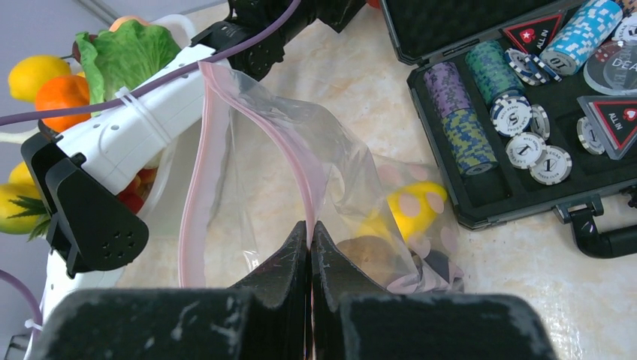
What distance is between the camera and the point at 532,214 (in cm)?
33.7

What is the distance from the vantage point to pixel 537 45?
0.360 metres

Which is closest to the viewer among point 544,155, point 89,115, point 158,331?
point 158,331

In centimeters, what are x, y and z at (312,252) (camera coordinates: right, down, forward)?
(-0.2, 2.4, 11.0)

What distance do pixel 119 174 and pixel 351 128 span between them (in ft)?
0.988

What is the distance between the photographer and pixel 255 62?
37.3 centimetres

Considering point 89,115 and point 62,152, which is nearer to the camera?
point 62,152

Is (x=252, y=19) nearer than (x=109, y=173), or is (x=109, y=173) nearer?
(x=109, y=173)

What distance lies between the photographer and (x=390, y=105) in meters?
0.466

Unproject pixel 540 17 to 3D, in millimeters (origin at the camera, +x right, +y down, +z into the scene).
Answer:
(251, -187, 363)

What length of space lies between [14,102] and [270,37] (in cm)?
59.5

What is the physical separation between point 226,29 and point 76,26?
0.604 m

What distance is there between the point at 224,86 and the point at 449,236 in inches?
11.87

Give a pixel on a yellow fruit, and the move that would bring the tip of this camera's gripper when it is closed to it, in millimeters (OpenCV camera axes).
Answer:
(409,211), offset (102, 11, 200)

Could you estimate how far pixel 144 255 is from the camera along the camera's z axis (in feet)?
1.833

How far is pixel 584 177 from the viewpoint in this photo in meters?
0.306

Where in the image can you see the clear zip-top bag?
[256, 143]

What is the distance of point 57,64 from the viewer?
492 millimetres

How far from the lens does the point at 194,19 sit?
71.6 cm
